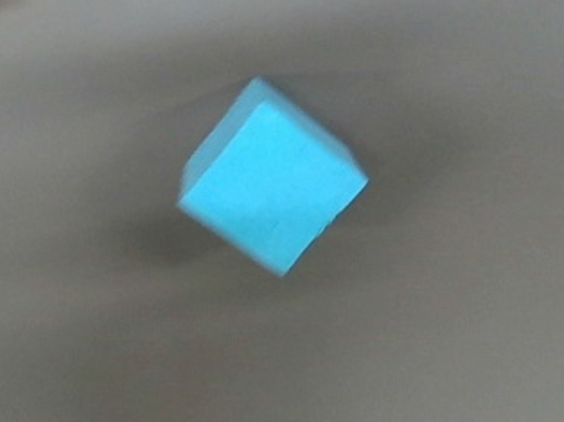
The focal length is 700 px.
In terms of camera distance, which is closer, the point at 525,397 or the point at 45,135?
the point at 45,135

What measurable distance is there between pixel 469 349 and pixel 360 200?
4.73 inches

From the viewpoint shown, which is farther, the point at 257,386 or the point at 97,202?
the point at 257,386

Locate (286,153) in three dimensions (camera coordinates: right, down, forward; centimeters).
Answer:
(0.2, -2.5, 30.4)

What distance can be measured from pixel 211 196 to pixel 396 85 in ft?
0.39

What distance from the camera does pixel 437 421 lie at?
0.44 m

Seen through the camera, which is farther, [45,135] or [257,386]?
[257,386]

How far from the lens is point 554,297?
0.41 meters

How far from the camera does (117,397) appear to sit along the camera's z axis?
41.0 cm

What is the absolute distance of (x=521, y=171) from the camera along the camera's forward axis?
1.254ft

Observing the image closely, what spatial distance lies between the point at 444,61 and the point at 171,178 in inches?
6.00

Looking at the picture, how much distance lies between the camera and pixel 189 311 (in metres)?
0.40

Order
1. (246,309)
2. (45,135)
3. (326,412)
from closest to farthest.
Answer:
(45,135)
(246,309)
(326,412)

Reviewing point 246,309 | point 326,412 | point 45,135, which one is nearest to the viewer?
point 45,135

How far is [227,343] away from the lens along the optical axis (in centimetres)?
40.4

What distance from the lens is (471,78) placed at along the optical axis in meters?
0.36

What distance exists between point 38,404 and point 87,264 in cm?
9.9

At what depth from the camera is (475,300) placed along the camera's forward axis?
0.41 m

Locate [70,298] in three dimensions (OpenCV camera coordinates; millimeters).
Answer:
(-118, 49, 385)

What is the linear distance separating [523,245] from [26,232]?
27.6 cm

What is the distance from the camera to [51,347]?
15.54 inches

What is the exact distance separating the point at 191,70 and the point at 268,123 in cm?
7.1

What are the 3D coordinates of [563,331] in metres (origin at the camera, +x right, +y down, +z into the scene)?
(0.169, 0.073, 0.421)
